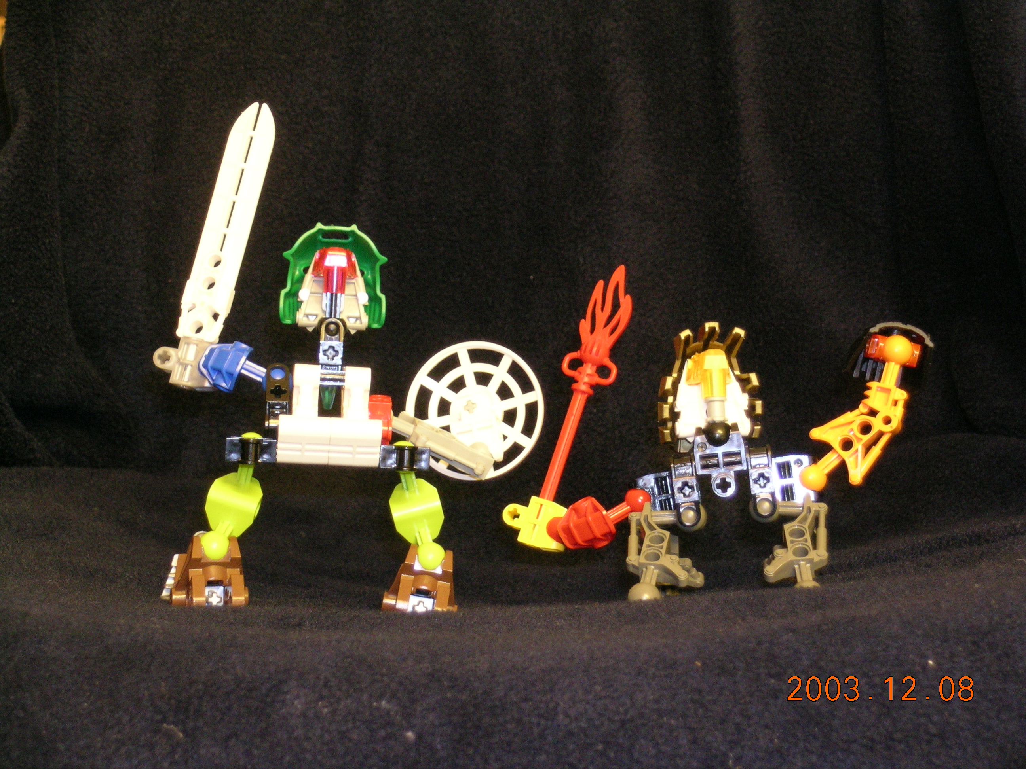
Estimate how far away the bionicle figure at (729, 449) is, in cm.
78.5
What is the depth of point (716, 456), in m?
0.755
